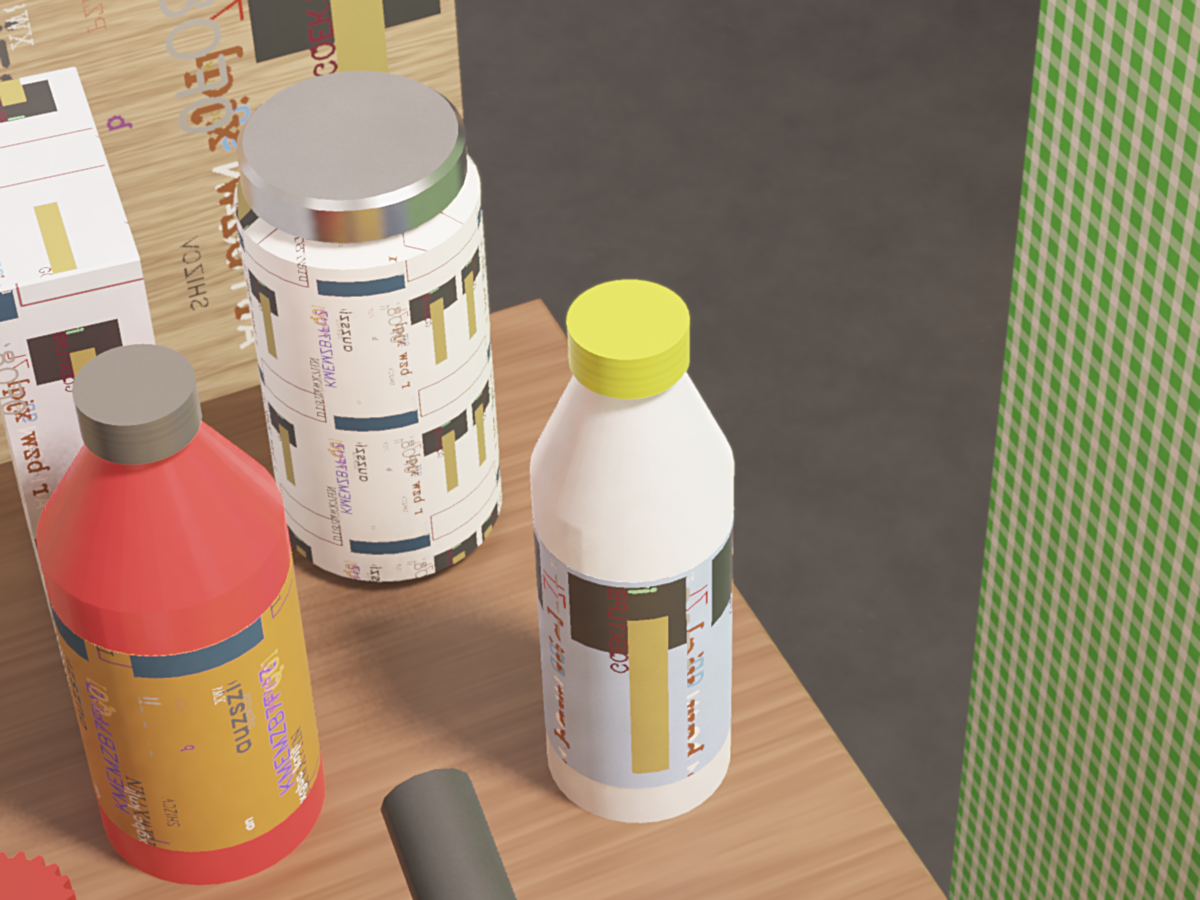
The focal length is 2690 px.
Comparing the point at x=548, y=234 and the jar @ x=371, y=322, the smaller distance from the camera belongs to the jar @ x=371, y=322.
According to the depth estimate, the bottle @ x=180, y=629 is 0.67 m from the camera.
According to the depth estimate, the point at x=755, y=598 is 1.78 m from the camera.
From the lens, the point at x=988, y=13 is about 2.27 m away.
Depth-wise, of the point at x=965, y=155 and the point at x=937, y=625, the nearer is the point at x=937, y=625.
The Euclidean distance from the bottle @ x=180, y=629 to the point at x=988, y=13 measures 1.70 m.
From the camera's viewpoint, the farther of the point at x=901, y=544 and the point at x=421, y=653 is the point at x=901, y=544.
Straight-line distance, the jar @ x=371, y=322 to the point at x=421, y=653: 0.11 m.
